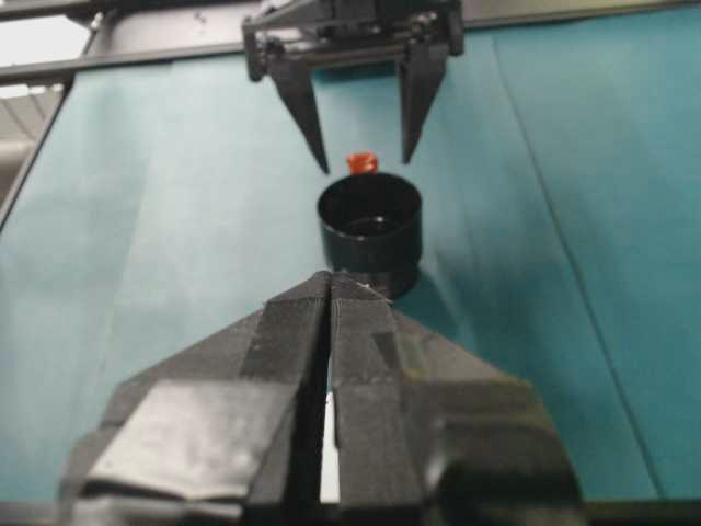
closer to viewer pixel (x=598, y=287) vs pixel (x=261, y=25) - Pixel (x=261, y=25)
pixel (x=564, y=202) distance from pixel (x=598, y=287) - 99 mm
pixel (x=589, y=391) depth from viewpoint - 419 mm
